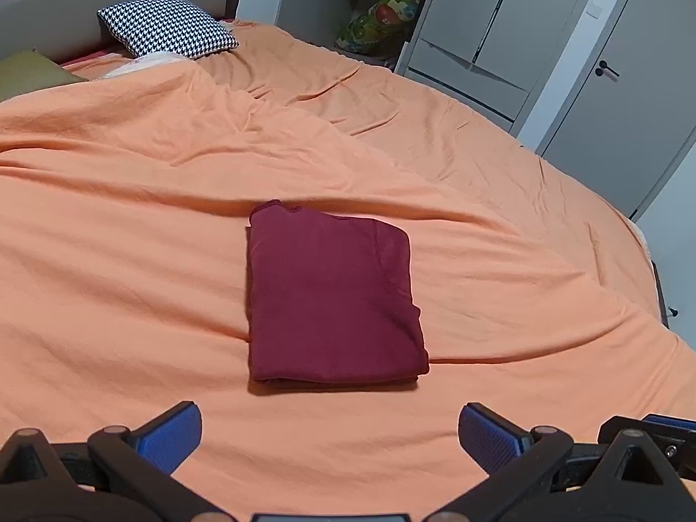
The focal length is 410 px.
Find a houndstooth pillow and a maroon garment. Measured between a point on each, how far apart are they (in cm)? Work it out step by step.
Houndstooth pillow: at (166, 26), depth ≈ 112.7 cm
Maroon garment: at (332, 301), depth ≈ 49.0 cm
Offset across the image ≈ 118.2 cm
Depth offset = 112.7 − 49.0 = 63.7 cm
Distance = √(offset across the image² + depth offset²) = √(118.2² + 63.7²) = 134.3 cm
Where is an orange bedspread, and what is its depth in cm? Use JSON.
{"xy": [82, 236], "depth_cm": 42.2}
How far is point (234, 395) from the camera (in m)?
0.410
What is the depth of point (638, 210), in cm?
221.5
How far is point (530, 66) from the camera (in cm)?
202.3
